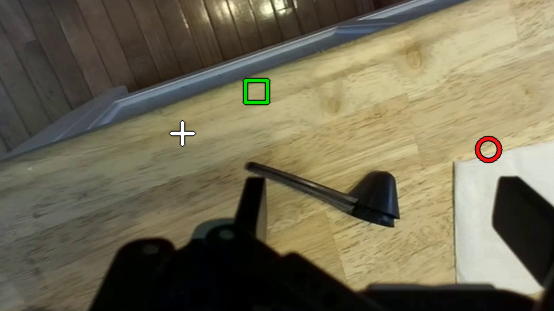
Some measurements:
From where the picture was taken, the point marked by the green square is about 0.273 metres away.
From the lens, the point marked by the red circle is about 0.324 metres away.
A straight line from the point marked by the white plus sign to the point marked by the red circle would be 0.231 metres long.
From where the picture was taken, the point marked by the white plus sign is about 0.269 metres away.
